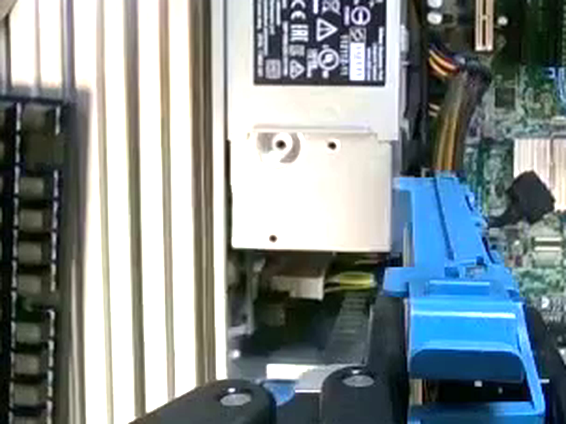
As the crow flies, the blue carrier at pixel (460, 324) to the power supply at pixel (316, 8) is 18.2 centimetres.
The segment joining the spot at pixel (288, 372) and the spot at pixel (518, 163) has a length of 18.3 centimetres.
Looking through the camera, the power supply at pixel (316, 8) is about 27.2 centimetres away.
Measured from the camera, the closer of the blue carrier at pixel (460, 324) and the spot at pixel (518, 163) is the blue carrier at pixel (460, 324).
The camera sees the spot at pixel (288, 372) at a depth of 31.5 centimetres.
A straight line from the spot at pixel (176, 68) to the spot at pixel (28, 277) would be 14.9 centimetres long.
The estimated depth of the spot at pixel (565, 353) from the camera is 43.3 centimetres.
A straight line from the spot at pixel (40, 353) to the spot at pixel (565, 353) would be 31.3 centimetres long.
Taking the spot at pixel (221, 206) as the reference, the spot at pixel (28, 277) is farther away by 16.9 centimetres.
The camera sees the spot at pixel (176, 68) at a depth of 46.0 centimetres.
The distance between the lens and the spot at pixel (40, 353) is 47.3 centimetres.
